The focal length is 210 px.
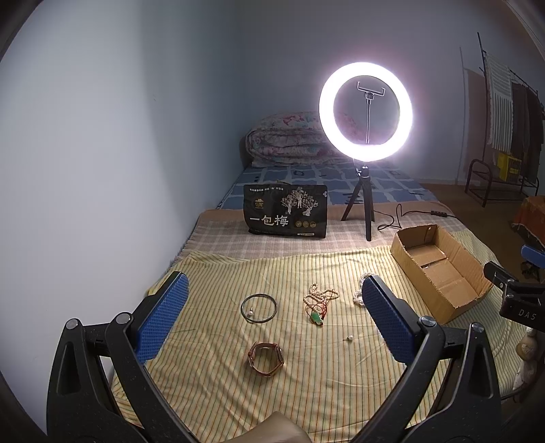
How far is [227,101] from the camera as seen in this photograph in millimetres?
998

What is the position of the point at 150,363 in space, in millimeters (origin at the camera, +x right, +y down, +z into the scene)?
(-226, 272, 265)

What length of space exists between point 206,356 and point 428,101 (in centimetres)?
231.6

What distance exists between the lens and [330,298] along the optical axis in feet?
1.285

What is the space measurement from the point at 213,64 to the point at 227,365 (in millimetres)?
1100

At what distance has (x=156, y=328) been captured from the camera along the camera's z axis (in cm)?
6.9

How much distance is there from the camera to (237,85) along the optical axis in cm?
116.7

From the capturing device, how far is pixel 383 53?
1.219m

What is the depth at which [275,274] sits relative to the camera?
471mm

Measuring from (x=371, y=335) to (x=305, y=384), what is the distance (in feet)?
0.476

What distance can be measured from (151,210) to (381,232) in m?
0.643

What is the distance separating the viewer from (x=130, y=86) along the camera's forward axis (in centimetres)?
33.4

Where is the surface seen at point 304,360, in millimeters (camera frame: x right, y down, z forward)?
(53, 238, 283)

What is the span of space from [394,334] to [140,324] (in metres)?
0.102

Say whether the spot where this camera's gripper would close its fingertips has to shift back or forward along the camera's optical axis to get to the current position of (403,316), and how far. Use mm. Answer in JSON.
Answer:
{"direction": "back", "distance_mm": 65}

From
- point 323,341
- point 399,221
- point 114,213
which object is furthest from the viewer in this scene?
point 399,221

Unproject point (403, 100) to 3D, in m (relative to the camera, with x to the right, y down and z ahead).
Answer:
(0.335, -0.294, 0.404)

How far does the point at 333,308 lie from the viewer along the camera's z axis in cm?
36.9

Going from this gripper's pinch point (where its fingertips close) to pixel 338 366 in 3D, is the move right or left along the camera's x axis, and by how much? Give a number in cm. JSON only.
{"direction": "right", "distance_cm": 10.6}

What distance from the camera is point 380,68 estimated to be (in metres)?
0.367

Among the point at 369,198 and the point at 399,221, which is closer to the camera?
the point at 369,198

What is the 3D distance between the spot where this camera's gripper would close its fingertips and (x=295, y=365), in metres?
0.259

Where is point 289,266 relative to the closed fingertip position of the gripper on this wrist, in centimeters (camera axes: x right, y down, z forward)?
(4.0, 8.6, 35.9)

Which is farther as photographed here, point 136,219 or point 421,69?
point 421,69

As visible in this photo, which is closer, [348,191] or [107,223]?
[107,223]

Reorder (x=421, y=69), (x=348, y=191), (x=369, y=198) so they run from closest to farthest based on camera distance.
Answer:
(x=369, y=198) → (x=348, y=191) → (x=421, y=69)

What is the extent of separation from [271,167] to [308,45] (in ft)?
3.679
